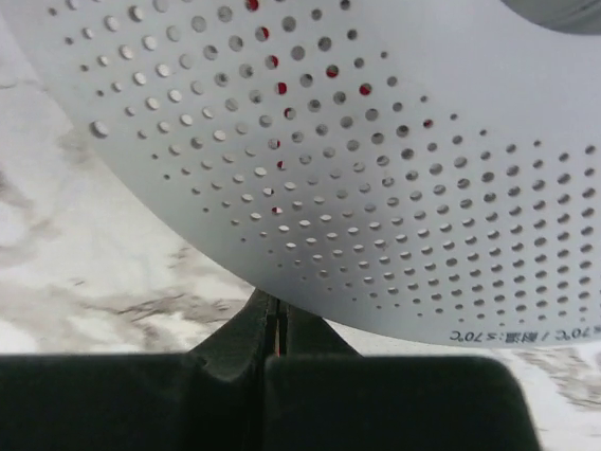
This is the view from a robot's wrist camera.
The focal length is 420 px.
- the spot at pixel (321,230) range from camera (inches): 3
- depth of the spot at pixel (273,124) (inches): 3
- the spot at pixel (286,83) observed depth (inches): 3
- further back: the spot at pixel (246,259) or the spot at pixel (331,51): spot at pixel (246,259)
- measured depth of the spot at pixel (525,128) (inches): 3
- distance camera to the spot at pixel (325,274) (inches): 4
- est. distance the spot at pixel (331,51) to the spot at pixel (325,274) (inches): 2
